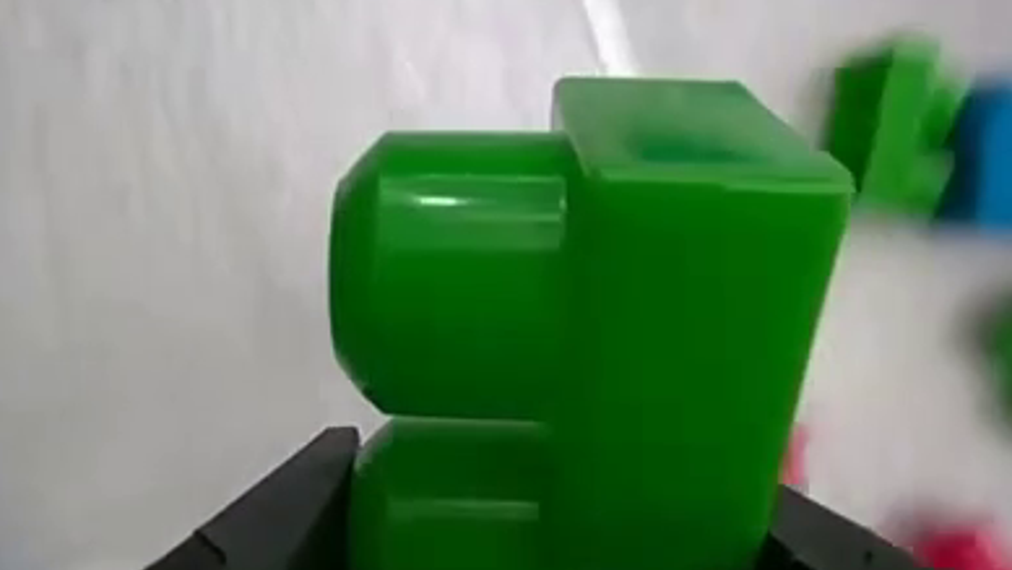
<question>Suppose the image is mirrored so that its top and bottom trade places. Is the green studded plastic brick located at <898, 97> then on the right or left side?
A) left
B) right</question>
<answer>B)</answer>
<question>Of the two sideways gaps around the green studded plastic brick located at <898, 97>, is the gap to the left border the larger one?
A) yes
B) no</question>
<answer>A)</answer>
